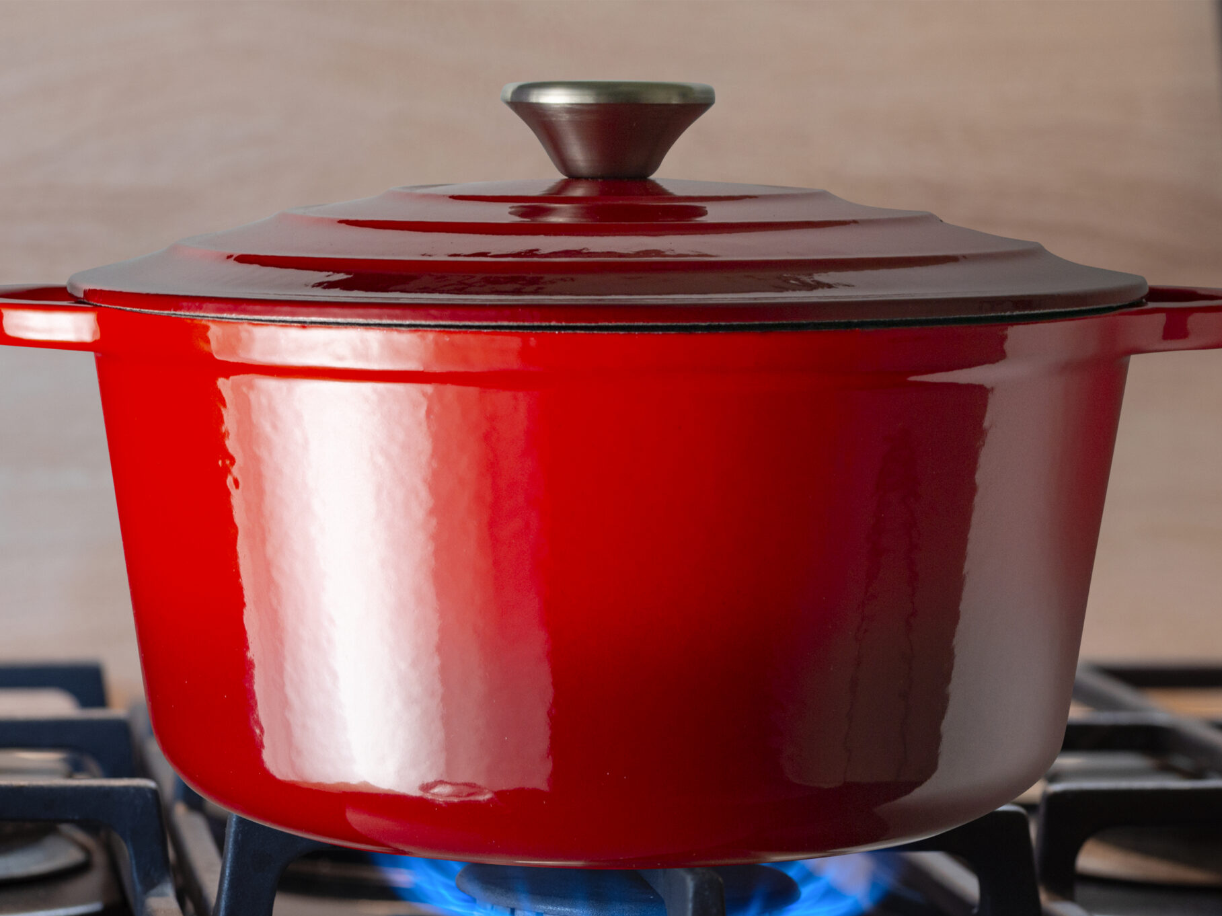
Roughly how long would you say the pot lid at (604,247) is? (Unit: centimetres) Return JSON.

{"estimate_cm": 24.4}

Camera-to-pot lid at (604,247) range? (Unit: centimetres) Return JSON.

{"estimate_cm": 61.8}

So how long's the metal lid knob at (608,121)? (Unit: centimetres) Return JSON.

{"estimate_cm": 4.7}

How far apart are the metal lid knob at (608,121) and the pot handle at (1199,319) in real space, point to point? (Unit: centimetres) Return JSON.

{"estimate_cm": 15.2}

